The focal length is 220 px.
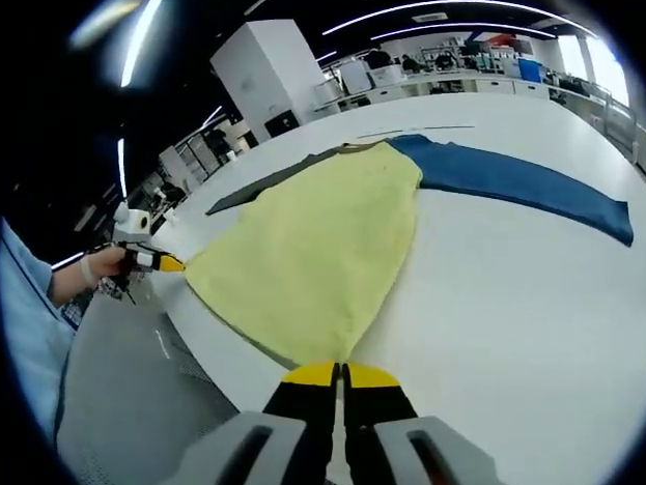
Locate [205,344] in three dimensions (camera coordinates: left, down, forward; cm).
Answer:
(13.9, 11.5, 20.9)

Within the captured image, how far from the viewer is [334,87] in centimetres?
213.0

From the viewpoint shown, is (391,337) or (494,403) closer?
(494,403)

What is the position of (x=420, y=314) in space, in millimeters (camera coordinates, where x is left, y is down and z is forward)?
(-66, 49, 133)

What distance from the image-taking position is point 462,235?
0.161m

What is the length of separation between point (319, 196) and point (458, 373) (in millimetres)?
279

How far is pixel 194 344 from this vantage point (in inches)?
8.61

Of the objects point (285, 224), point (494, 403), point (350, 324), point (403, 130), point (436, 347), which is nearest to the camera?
point (494, 403)

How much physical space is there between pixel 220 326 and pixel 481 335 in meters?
0.251

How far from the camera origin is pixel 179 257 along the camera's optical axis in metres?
0.480

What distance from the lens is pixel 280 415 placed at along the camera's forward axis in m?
0.058

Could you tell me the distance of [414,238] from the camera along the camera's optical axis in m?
0.183

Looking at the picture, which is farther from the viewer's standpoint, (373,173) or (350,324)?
(373,173)

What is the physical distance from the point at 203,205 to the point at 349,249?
2.514ft

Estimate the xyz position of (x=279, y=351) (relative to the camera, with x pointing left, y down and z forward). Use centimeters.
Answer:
(3.7, 8.8, 16.0)

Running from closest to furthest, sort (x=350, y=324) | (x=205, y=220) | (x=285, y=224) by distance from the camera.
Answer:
(x=350, y=324)
(x=285, y=224)
(x=205, y=220)

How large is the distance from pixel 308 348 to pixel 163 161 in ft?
20.671

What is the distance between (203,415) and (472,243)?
0.293m

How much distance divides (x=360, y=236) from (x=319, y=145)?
1.538ft

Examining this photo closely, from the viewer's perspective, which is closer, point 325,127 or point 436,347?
point 436,347

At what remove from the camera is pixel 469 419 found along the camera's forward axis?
0.227ft

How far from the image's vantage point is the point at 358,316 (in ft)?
0.466

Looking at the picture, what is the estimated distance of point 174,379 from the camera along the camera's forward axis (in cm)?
18.5
